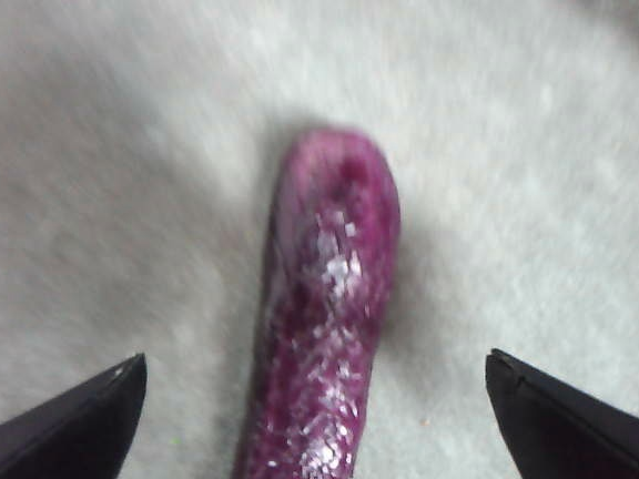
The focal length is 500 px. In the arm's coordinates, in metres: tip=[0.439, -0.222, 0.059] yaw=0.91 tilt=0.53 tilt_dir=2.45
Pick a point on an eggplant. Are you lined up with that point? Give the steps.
Eggplant: pixel (326, 356)
Going straight down, the gripper lands at: (316, 367)
Gap right in the picture: about 0.003 m
Gap up in the picture: about 0.003 m
Picture right, in the arm's axes = (cos(yaw), sin(yaw)) = (cos(0.91), sin(0.91)) = (0.614, 0.790)
Picture up, in the arm's axes = (-sin(yaw), cos(yaw)) = (-0.790, 0.614)
Move = gap right * picture right + gap up * picture up = 0.003 * (0.614, 0.790) + 0.003 * (-0.790, 0.614) = (-0.001, 0.004) m
Goal = tip + move = (0.439, -0.222) + (-0.001, 0.004) = (0.438, -0.218) m
Distance to move = sqrt((-0.001)^2 + 0.004^2) = 0.004 m
Lined up (within 0.02 m)? 0.004 < 0.02, so yes
